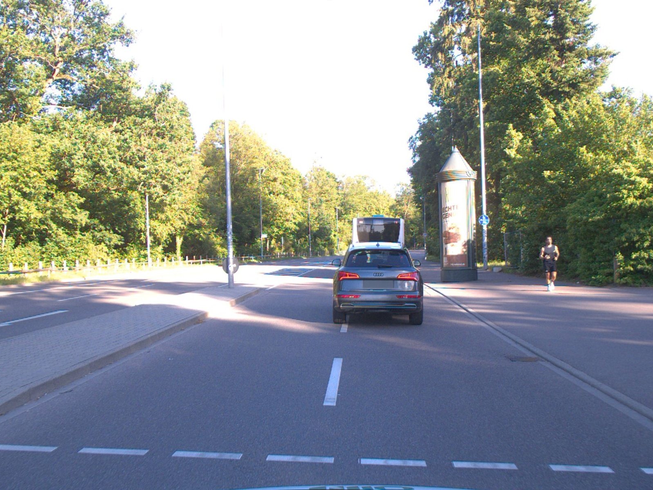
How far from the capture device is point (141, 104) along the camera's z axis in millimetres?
54968

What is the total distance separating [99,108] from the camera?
65.5m

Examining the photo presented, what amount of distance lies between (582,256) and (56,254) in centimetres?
3708

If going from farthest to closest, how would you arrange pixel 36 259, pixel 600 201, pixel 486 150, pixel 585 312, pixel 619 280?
pixel 36 259
pixel 486 150
pixel 600 201
pixel 619 280
pixel 585 312

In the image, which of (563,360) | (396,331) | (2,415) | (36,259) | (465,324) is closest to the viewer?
(2,415)

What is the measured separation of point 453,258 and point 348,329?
1514 centimetres

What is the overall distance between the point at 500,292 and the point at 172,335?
12679 millimetres

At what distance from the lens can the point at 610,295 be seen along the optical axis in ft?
59.1

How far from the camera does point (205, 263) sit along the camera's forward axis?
76695 millimetres

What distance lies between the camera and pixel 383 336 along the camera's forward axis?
477 inches

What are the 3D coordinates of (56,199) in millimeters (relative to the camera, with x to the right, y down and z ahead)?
(-18625, -2984, 45400)

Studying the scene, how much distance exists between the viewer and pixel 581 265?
75.8 ft

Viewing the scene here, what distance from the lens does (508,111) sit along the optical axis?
4154cm

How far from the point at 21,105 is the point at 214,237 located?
3358 centimetres

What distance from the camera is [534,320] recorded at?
1419cm

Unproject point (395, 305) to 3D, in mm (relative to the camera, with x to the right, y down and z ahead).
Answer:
(1309, 1088, 12522)

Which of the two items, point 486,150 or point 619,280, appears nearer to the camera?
point 619,280

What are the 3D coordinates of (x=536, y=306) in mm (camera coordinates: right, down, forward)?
(5326, 1482, 16691)

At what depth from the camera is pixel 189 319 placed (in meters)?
13.7

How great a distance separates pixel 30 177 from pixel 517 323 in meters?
38.1

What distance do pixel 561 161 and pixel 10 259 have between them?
3255 cm

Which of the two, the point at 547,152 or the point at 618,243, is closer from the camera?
the point at 618,243

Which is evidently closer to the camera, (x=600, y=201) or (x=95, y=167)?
(x=600, y=201)
